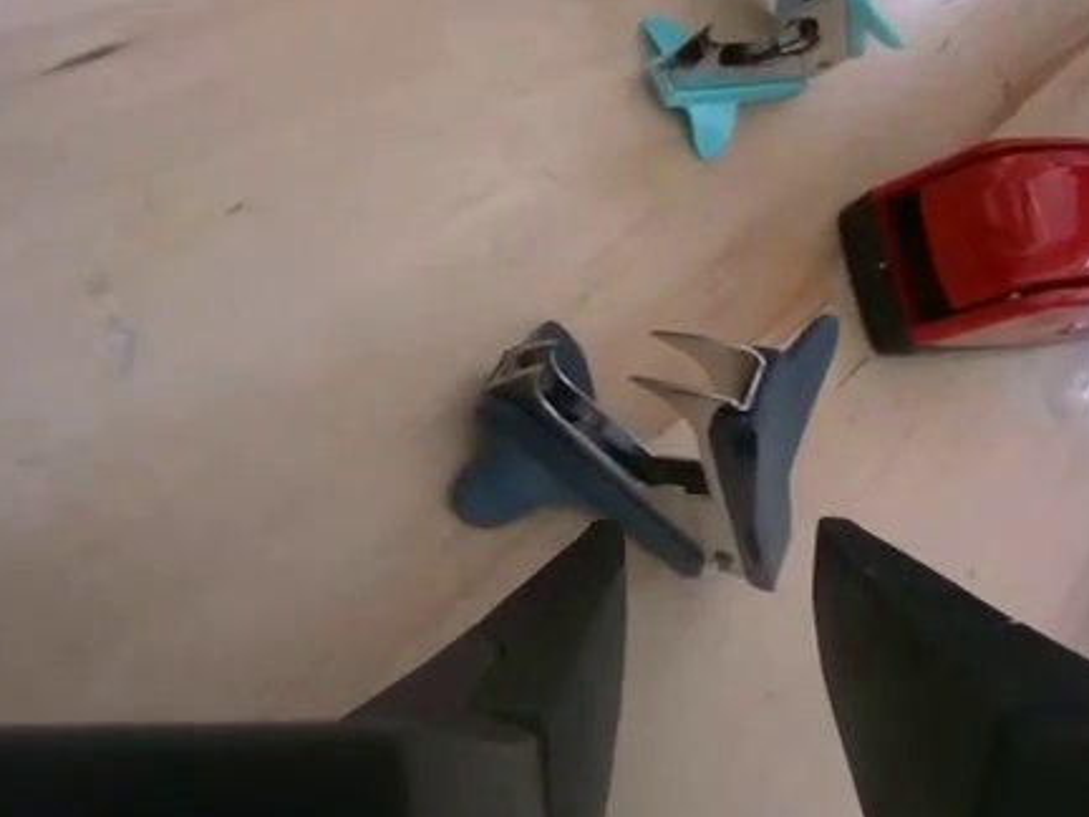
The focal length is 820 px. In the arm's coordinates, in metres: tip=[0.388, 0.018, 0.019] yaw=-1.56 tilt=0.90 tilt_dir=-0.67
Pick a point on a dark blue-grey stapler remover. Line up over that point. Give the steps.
Dark blue-grey stapler remover: pixel (583, 457)
Where the gripper would land: (731, 554)
Gap right in the image ≈ -0.010 m
Gap up in the image ≈ 0.017 m
Image right, in the arm's axes = (cos(yaw), sin(yaw)) = (cos(-1.56), sin(-1.56)) = (0.011, -1.000)
Image up, in the arm's axes = (-sin(yaw), cos(yaw)) = (1.000, 0.011)
Move = gap right · image right + gap up · image up = -0.010 · (0.011, -1.000) + 0.017 · (1.000, 0.011) = (0.017, 0.010) m
Target = tip + move = (0.388, 0.018) + (0.017, 0.010) = (0.405, 0.028) m
Distance to move = √(0.017² + 0.010²) = 0.01972 m
Already lined up (within 0.02 m)? 0.01972 < 0.02, so yes
